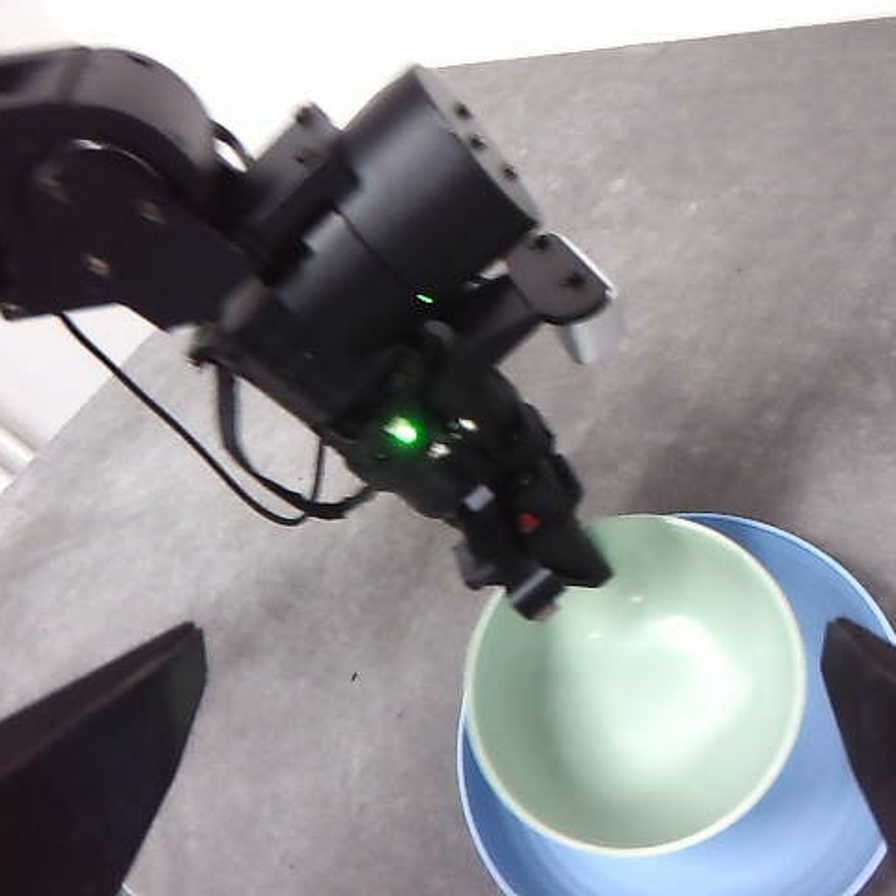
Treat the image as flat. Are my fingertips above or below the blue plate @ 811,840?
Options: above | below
above
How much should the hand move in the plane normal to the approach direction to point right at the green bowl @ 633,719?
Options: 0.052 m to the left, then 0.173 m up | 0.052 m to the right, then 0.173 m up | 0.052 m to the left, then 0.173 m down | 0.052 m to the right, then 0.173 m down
0.052 m to the right, then 0.173 m down
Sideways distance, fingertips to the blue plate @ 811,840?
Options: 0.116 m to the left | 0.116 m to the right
0.116 m to the right
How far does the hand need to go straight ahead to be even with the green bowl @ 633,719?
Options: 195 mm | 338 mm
195 mm
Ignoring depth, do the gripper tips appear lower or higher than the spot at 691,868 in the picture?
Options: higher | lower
higher
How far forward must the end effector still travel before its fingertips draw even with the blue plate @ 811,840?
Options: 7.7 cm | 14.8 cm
14.8 cm
